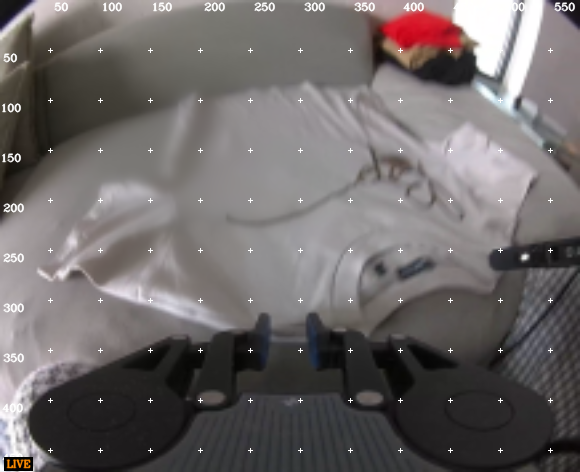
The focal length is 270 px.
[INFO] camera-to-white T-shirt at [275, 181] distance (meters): 0.282
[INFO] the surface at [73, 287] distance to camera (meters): 0.181
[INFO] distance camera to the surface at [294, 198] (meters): 0.261
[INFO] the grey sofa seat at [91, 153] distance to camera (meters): 0.348
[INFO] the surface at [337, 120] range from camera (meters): 0.410
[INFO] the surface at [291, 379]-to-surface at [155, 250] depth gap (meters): 0.051
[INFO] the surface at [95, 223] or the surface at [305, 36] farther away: surface at [305, 36]
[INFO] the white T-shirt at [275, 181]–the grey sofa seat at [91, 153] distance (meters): 0.361
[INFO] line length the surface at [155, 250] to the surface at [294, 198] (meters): 0.139
